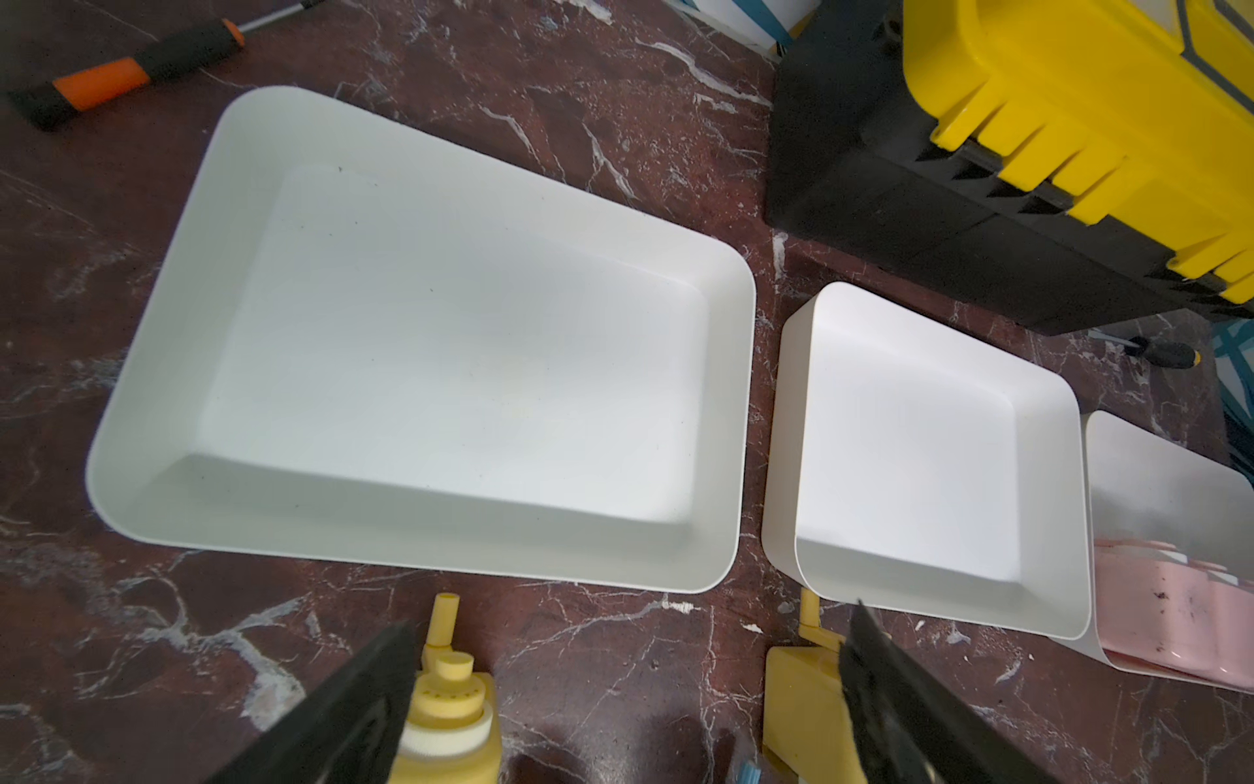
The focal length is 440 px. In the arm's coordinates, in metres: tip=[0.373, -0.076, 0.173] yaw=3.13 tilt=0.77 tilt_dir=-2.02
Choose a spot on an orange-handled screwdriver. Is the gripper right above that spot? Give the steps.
Orange-handled screwdriver: at (122, 72)
Where the gripper would land: (528, 560)
Gap right in the image ~ -0.190 m
Gap up in the image ~ 0.209 m
Image right, in the arm's axes = (cos(yaw), sin(yaw)) = (cos(3.13), sin(3.13)) = (-1.000, 0.012)
Image up, in the arm's axes = (-sin(yaw), cos(yaw)) = (-0.012, -1.000)
Move = gap right * image right + gap up * image up = -0.190 * (-1.000, 0.012) + 0.209 * (-0.012, -1.000) = (0.187, -0.211) m
Target = tip + move = (0.373, -0.076) + (0.187, -0.211) = (0.560, -0.287) m
Distance to move = sqrt(0.187**2 + (-0.211)**2) = 0.282 m
Lined up (within 0.02 m)? 0.282 >= 0.02, so no
